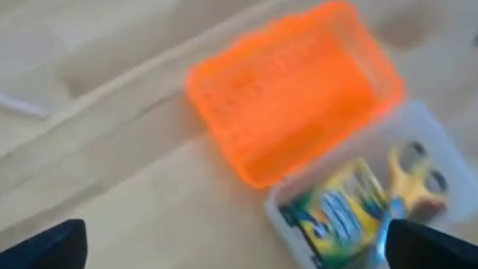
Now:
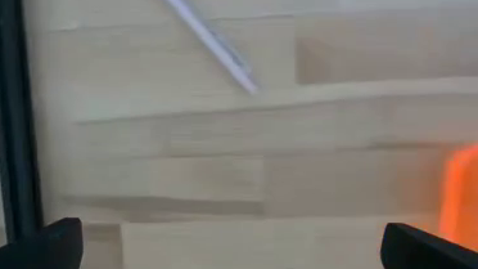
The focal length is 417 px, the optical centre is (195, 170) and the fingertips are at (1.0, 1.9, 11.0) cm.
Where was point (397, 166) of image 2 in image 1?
[165, 115]
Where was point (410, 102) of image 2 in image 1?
[148, 76]
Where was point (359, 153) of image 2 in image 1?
[137, 120]
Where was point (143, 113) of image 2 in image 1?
out of view
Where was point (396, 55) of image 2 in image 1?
[124, 56]
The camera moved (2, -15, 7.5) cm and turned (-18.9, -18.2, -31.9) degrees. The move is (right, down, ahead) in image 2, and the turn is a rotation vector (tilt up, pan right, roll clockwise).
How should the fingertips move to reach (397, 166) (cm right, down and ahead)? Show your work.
Match in image 1: (165, 115)
Lens distortion: small
Without the rotation = (165, 115) rotated by (18.9, 18.2, 31.9) degrees = (379, -5)
Parallax in y = -5 - 166 = -171 px
Pixels from centre = -5 - 170 = -175 px
Depth = (focal length × move down - pixels from centre × move ahead) / parallax = (417 × (-15) - (-175) × 7.5) / (-171) = (-6255 - (-1312.5)) / (-171) = -4942.5 / (-171) = 28.9 cm
Right of the camera = (x - centre x) × depth / focal length = (397 - 195) × 28.9 / 417 = 14.0 cm
Down from the camera = (y - centre y) × depth / focal length = (166 - 170) × 28.9 / 417 = -0.3 cm
Offset = (right, down, depth) - fingertips = (14.0, -0.3, 28.9) - (1.0, 1.9, 11.0) = (13.0, -2.2, 17.9) cm
Would the fingertips close on that exact spot? no
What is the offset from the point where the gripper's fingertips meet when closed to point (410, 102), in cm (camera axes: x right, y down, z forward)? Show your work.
Match in image 1: (148, 76)
Lens distortion: small
Without the rotation = (148, 76) rotated by (18.9, 18.2, 31.9) degrees = (391, -60)
Parallax in y = -60 - 102 = -162 px
Pixels from centre = -60 - 170 = -230 px
Depth = (focal length × move down - pixels from centre × move ahead) / parallax = (417 × (-15) - (-230) × 7.5) / (-162) = (-6255 - (-1725)) / (-162) = -4530 / (-162) = 28.0 cm
Right of the camera ≈ 14.6 cm
Down from the camera ≈ -4.6 cm
Offset = (right, down, depth) - fingertips = (14.6, -4.6, 28.0) - (1.0, 1.9, 11.0) = (13.6, -6.5, 17.0) cm
Would the fingertips close on that exact spot? no
